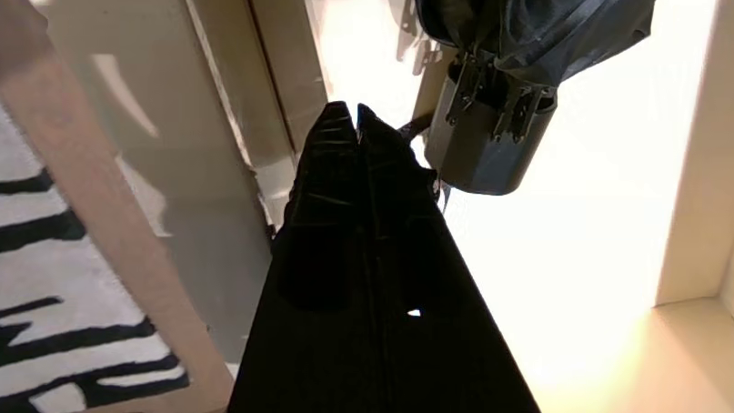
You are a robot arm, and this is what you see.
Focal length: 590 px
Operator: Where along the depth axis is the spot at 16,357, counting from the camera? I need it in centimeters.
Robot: approx. 72.7 cm
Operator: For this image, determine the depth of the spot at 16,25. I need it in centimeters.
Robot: approx. 44.9 cm
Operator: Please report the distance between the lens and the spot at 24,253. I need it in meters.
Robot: approx. 0.612 m
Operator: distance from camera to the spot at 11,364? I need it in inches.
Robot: approx. 28.9 in
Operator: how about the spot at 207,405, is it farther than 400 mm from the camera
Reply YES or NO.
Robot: YES
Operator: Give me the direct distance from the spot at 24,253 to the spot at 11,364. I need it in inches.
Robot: approx. 8.5 in
